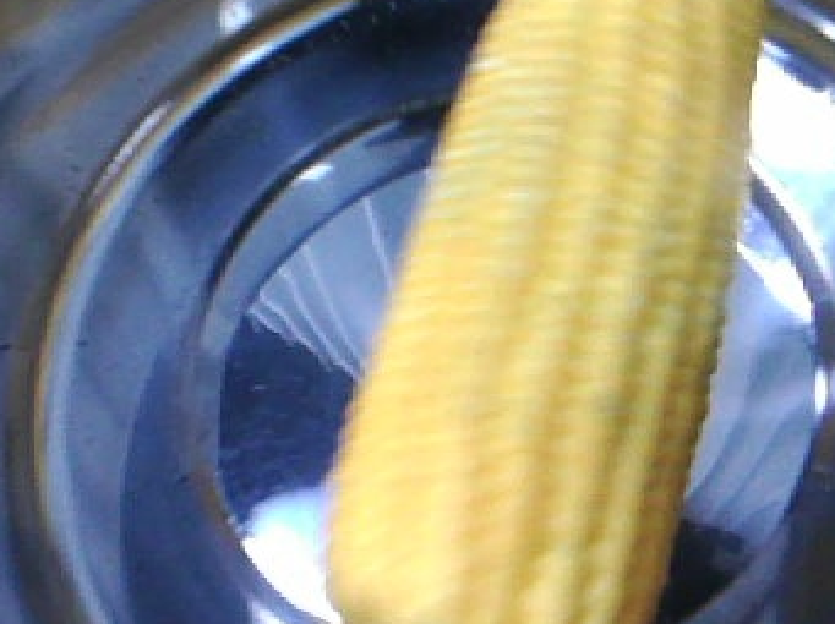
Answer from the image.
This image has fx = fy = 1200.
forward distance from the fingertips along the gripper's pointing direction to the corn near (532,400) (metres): 0.042
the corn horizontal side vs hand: right
